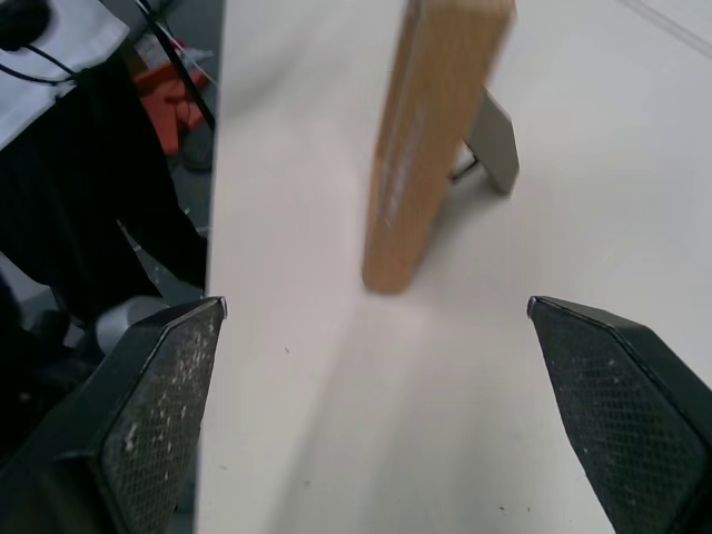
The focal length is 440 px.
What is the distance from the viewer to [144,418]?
0.208 feet

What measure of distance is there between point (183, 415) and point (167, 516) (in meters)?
0.016

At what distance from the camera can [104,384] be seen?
0.062m

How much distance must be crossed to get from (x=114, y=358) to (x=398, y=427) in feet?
0.388

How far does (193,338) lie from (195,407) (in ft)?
0.042

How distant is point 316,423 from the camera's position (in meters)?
0.171

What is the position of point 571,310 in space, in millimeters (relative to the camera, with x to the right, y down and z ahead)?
(44, 9, 87)

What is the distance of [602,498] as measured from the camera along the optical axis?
76 millimetres

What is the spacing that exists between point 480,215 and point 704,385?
16.2 centimetres

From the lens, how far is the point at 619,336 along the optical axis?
7.3cm

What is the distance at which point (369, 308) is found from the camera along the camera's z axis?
0.649ft

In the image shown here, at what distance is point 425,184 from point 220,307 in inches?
3.56

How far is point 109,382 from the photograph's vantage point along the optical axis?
0.062m

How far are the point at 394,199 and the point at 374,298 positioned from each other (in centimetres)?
5.3

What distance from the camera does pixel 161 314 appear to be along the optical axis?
0.083 meters

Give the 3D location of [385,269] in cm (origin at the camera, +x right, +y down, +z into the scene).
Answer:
(1.5, 0.1, 18.8)

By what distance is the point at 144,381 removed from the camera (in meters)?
0.064

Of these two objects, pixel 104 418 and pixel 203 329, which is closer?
pixel 104 418

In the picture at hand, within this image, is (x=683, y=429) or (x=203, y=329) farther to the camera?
(x=203, y=329)

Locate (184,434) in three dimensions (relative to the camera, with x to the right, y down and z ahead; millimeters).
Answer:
(-29, 29, 76)
